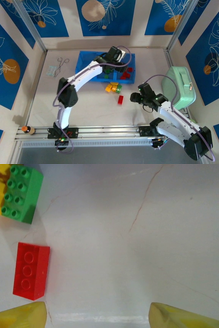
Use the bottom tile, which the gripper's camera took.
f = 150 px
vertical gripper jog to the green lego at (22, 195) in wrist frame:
up by 2.3 inches
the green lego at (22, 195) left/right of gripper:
left
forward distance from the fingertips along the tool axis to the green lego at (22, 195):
4.7 inches
